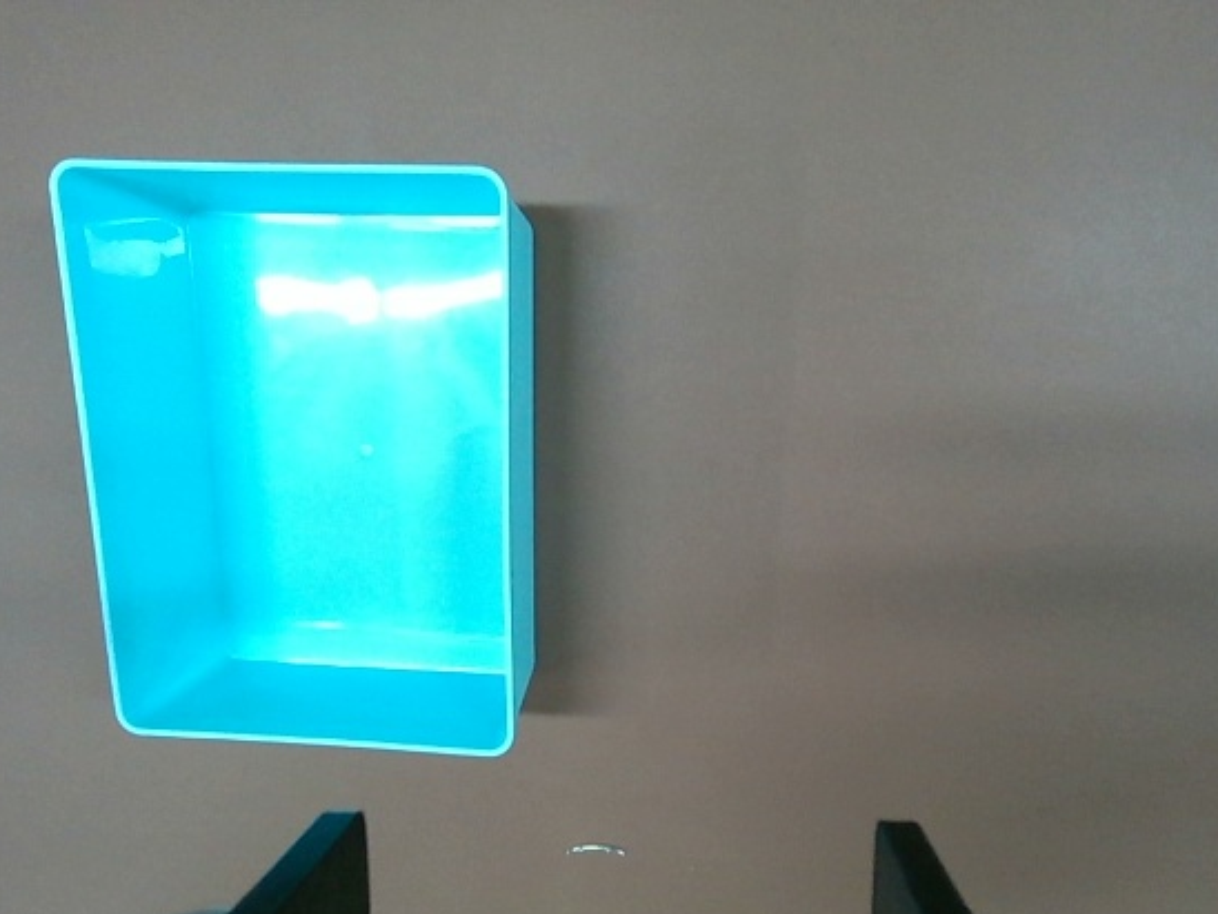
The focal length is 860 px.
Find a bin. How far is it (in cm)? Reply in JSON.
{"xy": [147, 512], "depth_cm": 51.8}
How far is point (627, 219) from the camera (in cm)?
52.4
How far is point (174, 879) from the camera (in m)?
0.647
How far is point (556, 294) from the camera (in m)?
0.536
